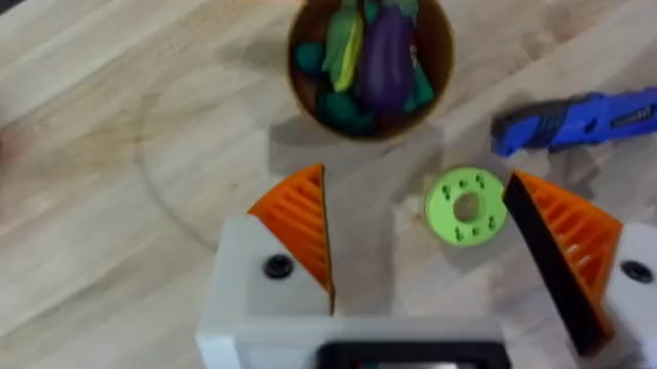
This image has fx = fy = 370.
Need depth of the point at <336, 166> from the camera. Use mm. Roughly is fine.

413 mm from the camera.

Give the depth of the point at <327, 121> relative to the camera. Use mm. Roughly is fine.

341 mm.

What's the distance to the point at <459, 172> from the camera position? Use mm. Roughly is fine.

About 420 mm from the camera.

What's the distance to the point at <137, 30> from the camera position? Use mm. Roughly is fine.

392 mm from the camera.

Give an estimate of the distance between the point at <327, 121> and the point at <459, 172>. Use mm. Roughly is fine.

Estimated: 173 mm.

